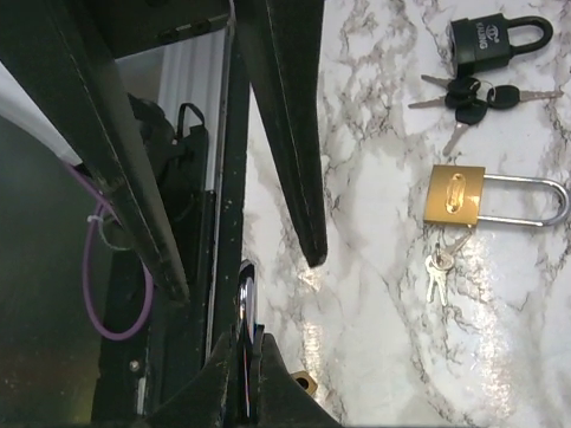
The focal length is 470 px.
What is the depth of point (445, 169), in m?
0.421
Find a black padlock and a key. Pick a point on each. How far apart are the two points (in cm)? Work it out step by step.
Black padlock: pixel (482, 47), depth ≈ 43.5 cm
Key: pixel (504, 97), depth ≈ 43.2 cm
Difference in the image plane ≈ 5.2 cm
Depth difference = 43.5 - 43.2 = 0.3 cm
Straight-line distance = sqrt(difference in the image plane^2 + depth difference^2) = sqrt(5.2^2 + 0.3^2) = 5.2 cm
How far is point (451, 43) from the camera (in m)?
0.478
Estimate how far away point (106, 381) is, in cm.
49.0
